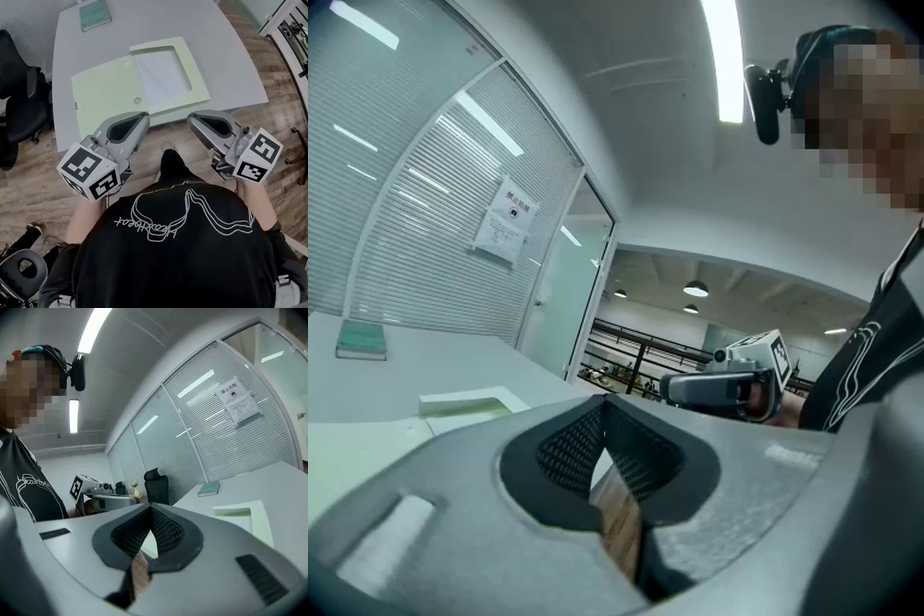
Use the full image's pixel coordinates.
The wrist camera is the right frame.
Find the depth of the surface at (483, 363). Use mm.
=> Its depth is about 638 mm.
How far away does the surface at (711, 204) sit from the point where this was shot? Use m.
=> Roughly 2.127 m from the viewpoint.
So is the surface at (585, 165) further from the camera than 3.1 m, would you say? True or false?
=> False
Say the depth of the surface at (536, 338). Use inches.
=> It's roughly 62.5 in from the lens.
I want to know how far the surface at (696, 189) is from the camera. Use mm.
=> The depth is 2222 mm.
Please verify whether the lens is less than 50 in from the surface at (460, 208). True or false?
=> True
